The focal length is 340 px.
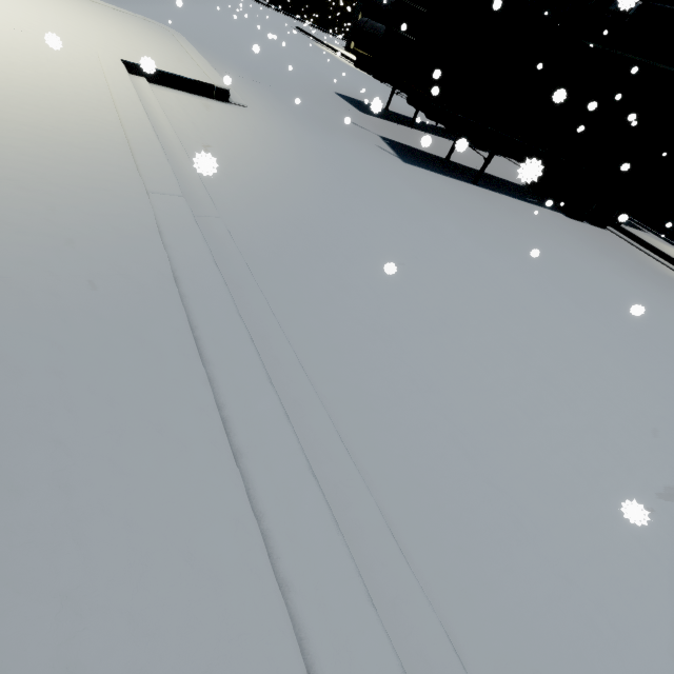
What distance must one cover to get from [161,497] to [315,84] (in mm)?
15605

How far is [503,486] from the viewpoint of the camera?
2.62 meters

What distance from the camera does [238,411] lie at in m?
1.95

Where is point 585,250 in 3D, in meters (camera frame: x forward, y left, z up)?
(9.05, -6.66, 2.33)

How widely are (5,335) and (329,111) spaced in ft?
36.7

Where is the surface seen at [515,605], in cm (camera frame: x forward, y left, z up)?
(202, -107, -161)

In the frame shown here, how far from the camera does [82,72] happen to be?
195 inches

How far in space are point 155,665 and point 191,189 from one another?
13.8 ft

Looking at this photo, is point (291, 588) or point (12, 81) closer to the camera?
point (291, 588)

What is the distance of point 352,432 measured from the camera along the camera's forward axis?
8.18 feet

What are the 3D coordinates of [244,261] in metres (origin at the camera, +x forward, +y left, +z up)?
(3.37, 0.92, 0.75)

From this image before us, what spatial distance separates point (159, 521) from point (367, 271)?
11.1 feet

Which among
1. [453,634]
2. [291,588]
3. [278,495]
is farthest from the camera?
[453,634]

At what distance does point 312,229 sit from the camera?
452cm

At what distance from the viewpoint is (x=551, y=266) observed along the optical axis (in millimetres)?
6992

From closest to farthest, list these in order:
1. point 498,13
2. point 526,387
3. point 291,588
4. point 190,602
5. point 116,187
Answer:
point 190,602
point 291,588
point 116,187
point 526,387
point 498,13

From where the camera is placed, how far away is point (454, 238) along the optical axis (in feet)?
20.3

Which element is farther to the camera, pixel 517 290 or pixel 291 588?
pixel 517 290

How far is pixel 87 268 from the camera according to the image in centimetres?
236

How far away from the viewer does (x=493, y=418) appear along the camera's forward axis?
3.10 meters

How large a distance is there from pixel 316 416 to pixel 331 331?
104 cm

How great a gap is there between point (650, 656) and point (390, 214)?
5.72m

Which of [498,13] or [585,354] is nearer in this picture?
[585,354]
